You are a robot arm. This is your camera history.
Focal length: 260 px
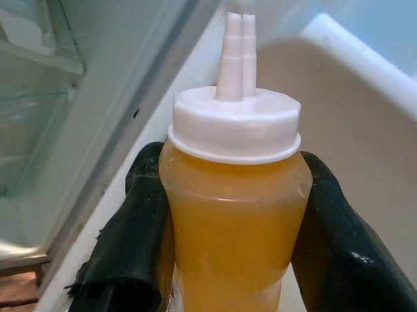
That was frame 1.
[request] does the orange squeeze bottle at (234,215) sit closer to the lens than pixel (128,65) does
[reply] Yes
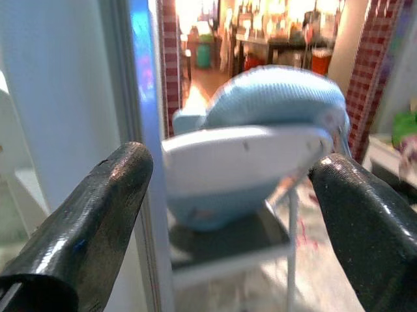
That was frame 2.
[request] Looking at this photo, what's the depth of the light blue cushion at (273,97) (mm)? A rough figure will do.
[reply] It's roughly 433 millimeters from the lens.
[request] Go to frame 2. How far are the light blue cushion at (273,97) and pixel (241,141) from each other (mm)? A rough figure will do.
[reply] 90 millimeters
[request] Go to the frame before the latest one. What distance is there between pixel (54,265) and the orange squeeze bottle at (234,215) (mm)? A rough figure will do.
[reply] About 335 millimeters apart.
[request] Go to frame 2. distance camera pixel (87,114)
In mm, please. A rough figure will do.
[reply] Estimated at 246 millimeters.
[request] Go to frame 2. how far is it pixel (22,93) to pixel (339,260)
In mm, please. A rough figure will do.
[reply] About 258 millimeters, straight-line.
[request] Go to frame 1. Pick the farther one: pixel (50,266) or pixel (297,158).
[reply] Pixel (50,266) is deeper.
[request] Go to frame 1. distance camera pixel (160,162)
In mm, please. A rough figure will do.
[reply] Estimated at 70 millimeters.
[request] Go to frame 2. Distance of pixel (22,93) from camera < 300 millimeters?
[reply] Yes
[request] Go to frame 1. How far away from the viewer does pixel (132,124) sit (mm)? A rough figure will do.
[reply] The camera is 222 millimeters from pixel (132,124).
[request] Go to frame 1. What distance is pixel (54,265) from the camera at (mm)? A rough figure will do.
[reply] About 311 millimeters.
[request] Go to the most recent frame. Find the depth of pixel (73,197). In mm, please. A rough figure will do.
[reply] 66 millimeters from the camera.
